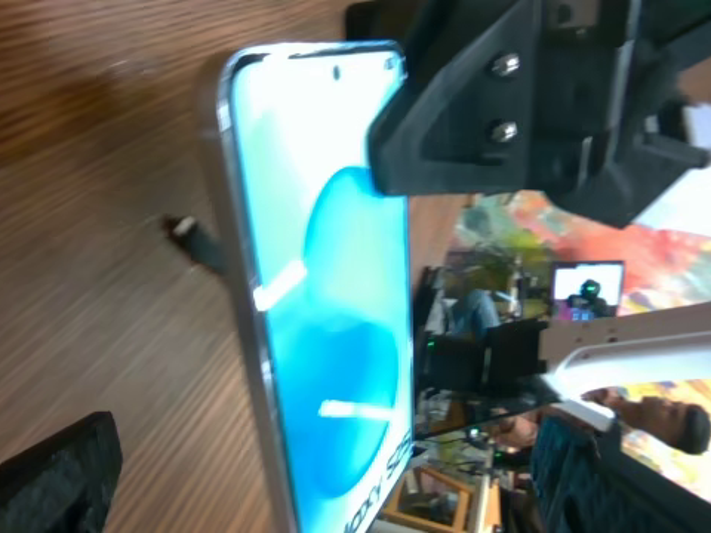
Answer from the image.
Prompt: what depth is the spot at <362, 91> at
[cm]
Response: 11.4 centimetres.

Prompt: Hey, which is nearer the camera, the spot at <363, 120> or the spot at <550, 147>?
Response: The spot at <363, 120>.

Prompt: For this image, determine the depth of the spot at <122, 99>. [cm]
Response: 18.1 centimetres.

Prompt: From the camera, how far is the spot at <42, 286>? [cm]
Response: 15.5 centimetres.

